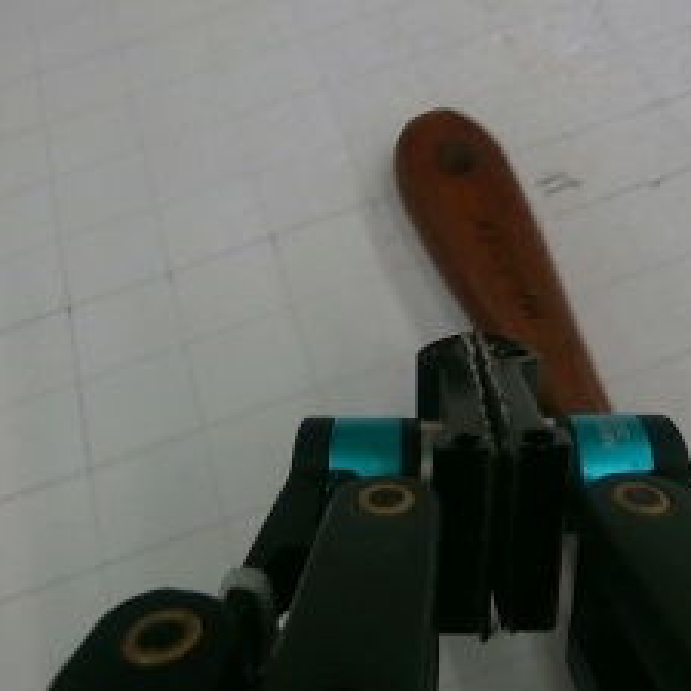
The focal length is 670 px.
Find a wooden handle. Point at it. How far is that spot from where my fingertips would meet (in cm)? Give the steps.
Where the fingertips would meet: pixel (454, 406), depth ≈ 11.2 cm
Wooden handle: pixel (462, 198), depth ≈ 13.6 cm
Forward = object depth − fingertip depth = 13.6 − 11.2 = 2.4 cm
Right of the fingertips ≈ 0.3 cm
Down from the fingertips ≈ -4.1 cm
Distance = √(forward² + right² + down²) = √(2.4² + 0.3² + (-4.1)²) = 4.8 cm
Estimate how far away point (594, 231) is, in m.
0.141
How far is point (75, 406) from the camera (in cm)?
13.8
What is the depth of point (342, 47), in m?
0.172
